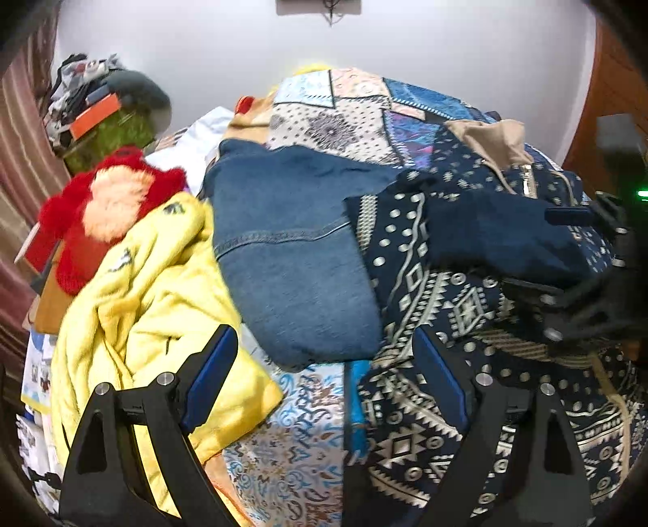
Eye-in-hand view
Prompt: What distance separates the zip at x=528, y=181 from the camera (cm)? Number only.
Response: 23

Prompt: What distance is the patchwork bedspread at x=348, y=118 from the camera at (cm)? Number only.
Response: 44

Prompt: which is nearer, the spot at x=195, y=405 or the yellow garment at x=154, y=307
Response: spot at x=195, y=405

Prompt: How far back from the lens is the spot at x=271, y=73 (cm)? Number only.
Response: 102

